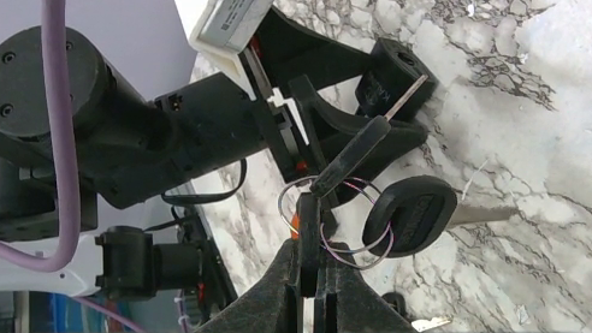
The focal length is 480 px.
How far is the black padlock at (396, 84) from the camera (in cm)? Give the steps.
Real size ~ 4.9 cm
Endpoints: (365, 72), (428, 98)
Apparent size = sqrt((428 - 365)**2 + (98 - 72)**2) = 68 px
Distance from the camera = focal length * real size / apparent size = 480 * 4.9 / 68 = 34.6 cm
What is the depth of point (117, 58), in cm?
71.2
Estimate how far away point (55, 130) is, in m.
0.198
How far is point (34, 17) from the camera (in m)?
0.632
